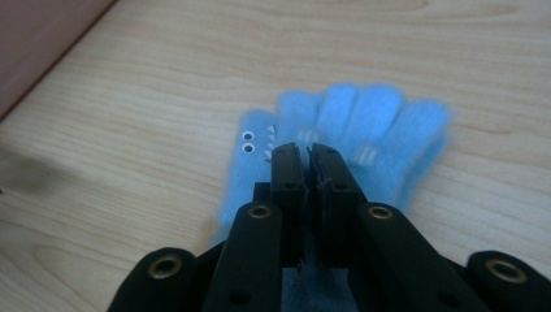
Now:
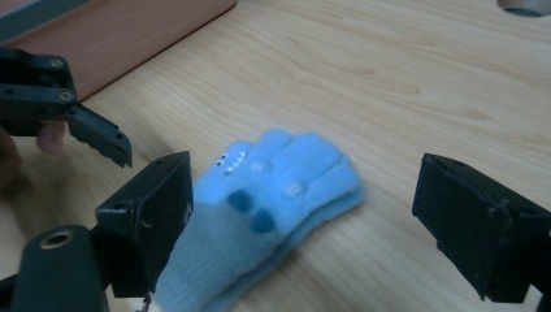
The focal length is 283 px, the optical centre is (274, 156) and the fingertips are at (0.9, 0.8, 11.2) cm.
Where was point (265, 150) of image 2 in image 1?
[298, 118]
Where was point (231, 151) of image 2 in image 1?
[254, 128]
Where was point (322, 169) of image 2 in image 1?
[391, 117]
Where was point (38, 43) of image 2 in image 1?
out of view
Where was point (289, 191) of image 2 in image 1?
[363, 158]
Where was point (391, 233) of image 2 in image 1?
[493, 170]
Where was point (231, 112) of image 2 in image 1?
[214, 92]
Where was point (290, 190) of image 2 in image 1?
[364, 157]
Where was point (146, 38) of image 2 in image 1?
[42, 27]
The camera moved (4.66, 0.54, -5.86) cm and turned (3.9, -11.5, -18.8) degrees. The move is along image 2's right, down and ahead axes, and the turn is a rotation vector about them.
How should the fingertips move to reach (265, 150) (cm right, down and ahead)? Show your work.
Same point in image 1: (298, 118)
Lens distortion: small
Corrected for the turn = (298, 118) rotated by (-3.9, 11.5, 18.8) degrees = (364, 156)
Shift in x = 364 - 265 = 99 px
Pixels from centre = 364 - 274 = 90 px
Depth = (focal length * move right - pixels from centre * move ahead) / shift = (283 * 4.66 - 90 * (-5.86)) / 99 = (1318.78 - (-527.4)) / 99 = 1846.18 / 99 = 18.6 cm
Right of the camera = (x - centre x) * depth / focal length = (265 - 274) * 18.6 / 283 = -0.6 cm
Down from the camera = (y - centre y) * depth / focal length = (150 - 156) * 18.6 / 283 = -0.4 cm
Offset = (right, down, depth) - fingertips = (-0.6, -0.4, 18.6) - (0.9, 0.8, 11.2) = (-1.5, -1.2, 7.4) cm
Between the fingers? no
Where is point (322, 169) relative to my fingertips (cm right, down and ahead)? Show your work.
Same point in image 1: (391, 117)
Lens distortion: small
Corrected for the turn = (391, 117) rotated by (-3.9, 11.5, 18.8) degrees = (467, 187)
Shift in x = 467 - 322 = 145 px
Pixels from centre = 467 - 274 = 193 px
Depth = (focal length * move right - pixels from centre * move ahead) / shift = (283 * 4.66 - 193 * (-5.86)) / 145 = (1318.78 - (-1130.98)) / 145 = 2449.76 / 145 = 16.9 cm
Right of the camera = (x - centre x) * depth / focal length = (322 - 274) * 16.9 / 283 = 2.9 cm
Down from the camera = (y - centre y) * depth / focal length = (169 - 156) * 16.9 / 283 = 0.8 cm
Offset = (right, down, depth) - fingertips = (2.9, 0.8, 16.9) - (0.9, 0.8, 11.2) = (2.0, 0.0, 5.7) cm
Between the fingers? no
